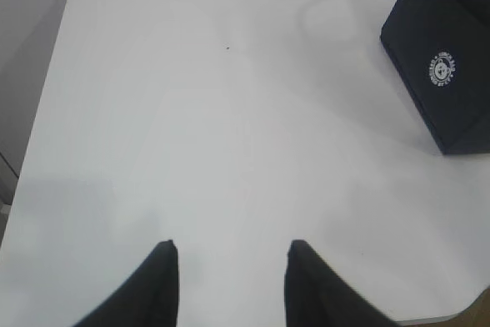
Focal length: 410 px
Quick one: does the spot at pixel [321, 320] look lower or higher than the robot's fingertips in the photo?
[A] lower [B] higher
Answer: A
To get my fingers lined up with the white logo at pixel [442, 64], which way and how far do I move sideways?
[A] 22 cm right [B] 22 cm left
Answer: A
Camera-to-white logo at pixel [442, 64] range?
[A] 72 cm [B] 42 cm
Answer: B
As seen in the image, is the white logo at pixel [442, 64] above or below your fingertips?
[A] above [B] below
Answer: A
